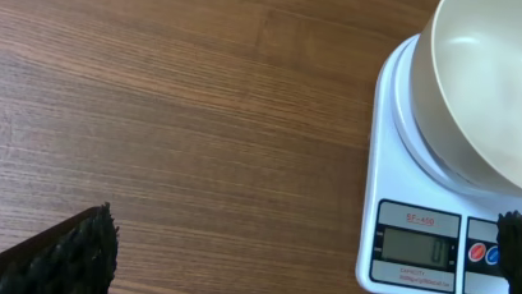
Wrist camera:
Relative to the hand, does the white scale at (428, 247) fall on the left or right?
right
Would the gripper still be short of the white scale after advancing 10 in in the direction it points?
no
